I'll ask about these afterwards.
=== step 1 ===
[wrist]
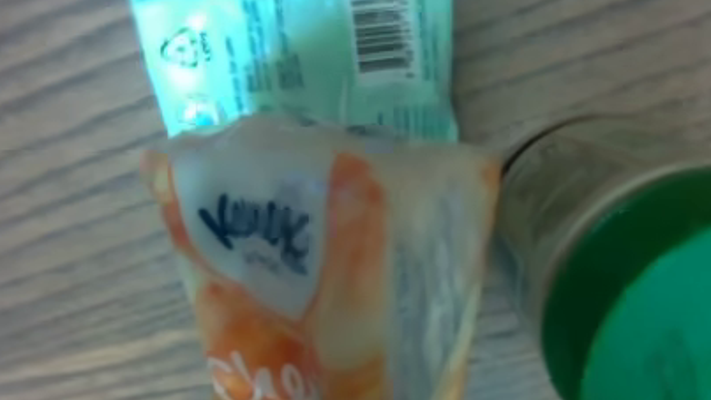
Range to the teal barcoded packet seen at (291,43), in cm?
around 14.3 cm

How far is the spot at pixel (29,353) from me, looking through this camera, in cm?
around 19.0 cm

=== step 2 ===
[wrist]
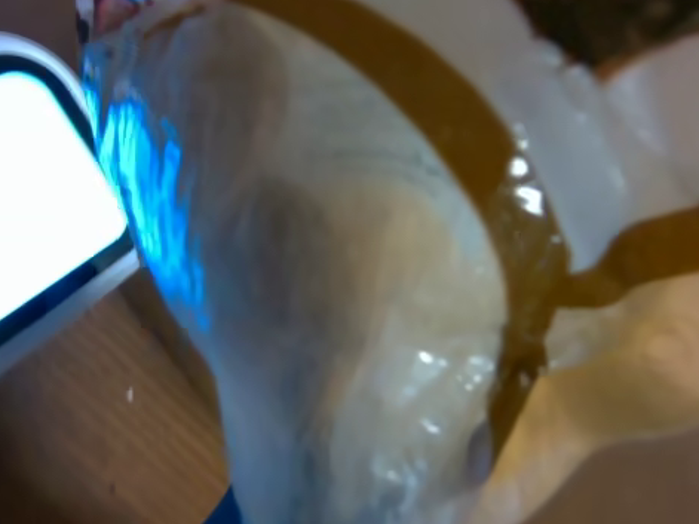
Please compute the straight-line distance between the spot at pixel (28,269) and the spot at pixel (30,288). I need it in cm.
around 0.6 cm

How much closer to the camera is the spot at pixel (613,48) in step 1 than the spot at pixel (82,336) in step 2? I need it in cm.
6.8 cm

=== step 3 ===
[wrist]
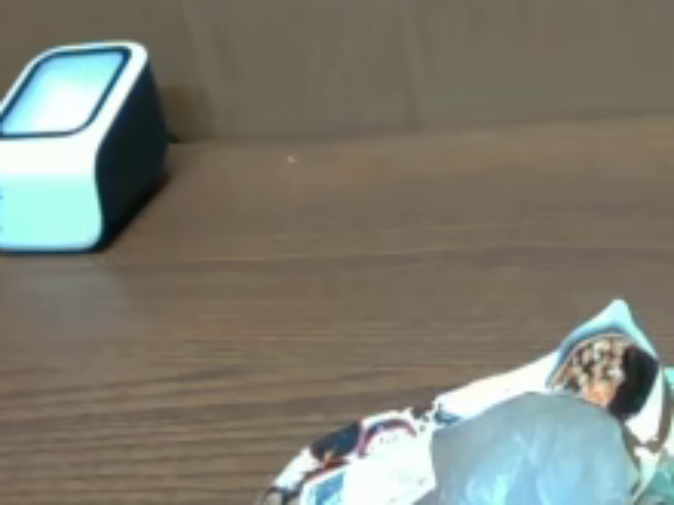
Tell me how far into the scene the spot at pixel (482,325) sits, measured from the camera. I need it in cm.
around 44.0 cm

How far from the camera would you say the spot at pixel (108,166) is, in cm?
around 57.1 cm

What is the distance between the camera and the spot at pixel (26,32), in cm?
around 70.6 cm

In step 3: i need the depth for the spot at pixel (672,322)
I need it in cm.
around 41.5 cm

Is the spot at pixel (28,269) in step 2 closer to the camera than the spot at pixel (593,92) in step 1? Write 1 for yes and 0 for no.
1

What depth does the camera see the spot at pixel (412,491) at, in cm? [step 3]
around 28.8 cm

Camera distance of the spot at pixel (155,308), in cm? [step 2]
around 27.6 cm

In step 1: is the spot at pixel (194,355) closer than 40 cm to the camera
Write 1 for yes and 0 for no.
1

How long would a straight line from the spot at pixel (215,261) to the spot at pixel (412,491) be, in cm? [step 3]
around 27.3 cm

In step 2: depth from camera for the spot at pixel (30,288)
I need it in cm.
around 14.0 cm

